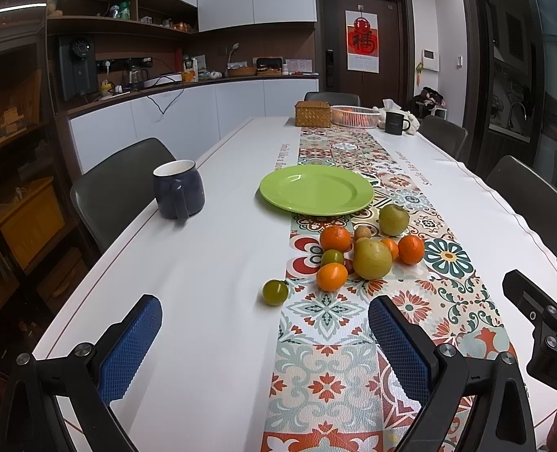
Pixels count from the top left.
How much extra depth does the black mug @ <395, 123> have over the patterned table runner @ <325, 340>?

728 mm farther.

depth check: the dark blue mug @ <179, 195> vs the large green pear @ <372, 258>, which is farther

I think the dark blue mug.

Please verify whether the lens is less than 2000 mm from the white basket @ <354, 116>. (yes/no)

Yes.

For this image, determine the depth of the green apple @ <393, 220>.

Somewhere near 342 mm.

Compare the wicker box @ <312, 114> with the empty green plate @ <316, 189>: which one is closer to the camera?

Closer: the empty green plate

